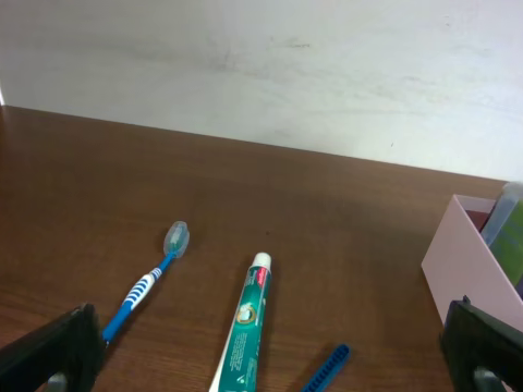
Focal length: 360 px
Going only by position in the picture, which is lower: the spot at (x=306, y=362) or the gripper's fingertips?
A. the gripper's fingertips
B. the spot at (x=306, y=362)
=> B.
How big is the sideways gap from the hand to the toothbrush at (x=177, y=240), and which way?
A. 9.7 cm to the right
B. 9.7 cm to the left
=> B.
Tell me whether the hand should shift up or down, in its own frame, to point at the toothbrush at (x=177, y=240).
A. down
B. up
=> A.
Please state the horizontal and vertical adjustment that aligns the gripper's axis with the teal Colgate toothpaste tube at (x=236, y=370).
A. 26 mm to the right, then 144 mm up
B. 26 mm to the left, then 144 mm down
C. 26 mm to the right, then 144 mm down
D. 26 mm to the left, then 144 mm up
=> B.
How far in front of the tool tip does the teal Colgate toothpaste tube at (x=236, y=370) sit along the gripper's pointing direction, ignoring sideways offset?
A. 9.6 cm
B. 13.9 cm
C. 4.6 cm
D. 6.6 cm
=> A.
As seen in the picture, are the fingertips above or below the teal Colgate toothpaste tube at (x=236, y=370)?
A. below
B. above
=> B.
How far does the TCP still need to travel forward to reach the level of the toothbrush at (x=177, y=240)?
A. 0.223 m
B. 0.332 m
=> A.
